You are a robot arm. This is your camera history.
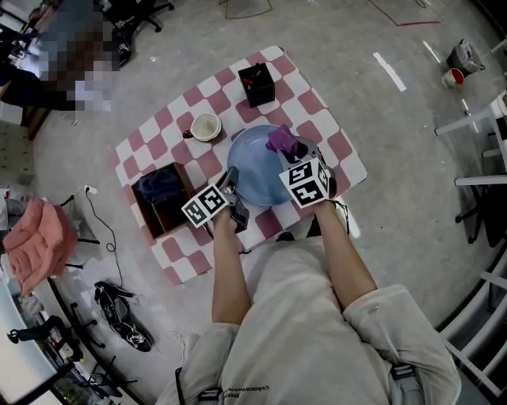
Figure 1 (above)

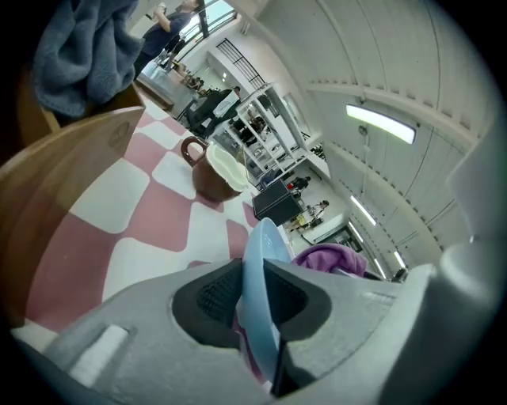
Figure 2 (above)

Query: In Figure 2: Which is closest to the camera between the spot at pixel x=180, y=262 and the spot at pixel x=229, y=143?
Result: The spot at pixel x=180, y=262
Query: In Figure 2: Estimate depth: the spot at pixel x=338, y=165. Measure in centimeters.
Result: Around 327.6 centimeters
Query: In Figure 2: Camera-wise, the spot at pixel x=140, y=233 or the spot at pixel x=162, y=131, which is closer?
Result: The spot at pixel x=140, y=233
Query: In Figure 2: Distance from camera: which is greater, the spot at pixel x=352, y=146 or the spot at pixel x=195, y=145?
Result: The spot at pixel x=352, y=146
